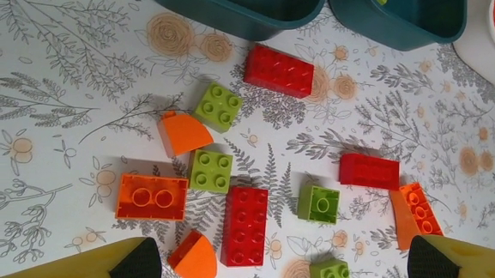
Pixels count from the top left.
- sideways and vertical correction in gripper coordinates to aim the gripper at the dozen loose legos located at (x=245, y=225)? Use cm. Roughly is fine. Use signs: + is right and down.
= (-3, 12)
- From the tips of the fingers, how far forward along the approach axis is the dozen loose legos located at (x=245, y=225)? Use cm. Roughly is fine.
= 14
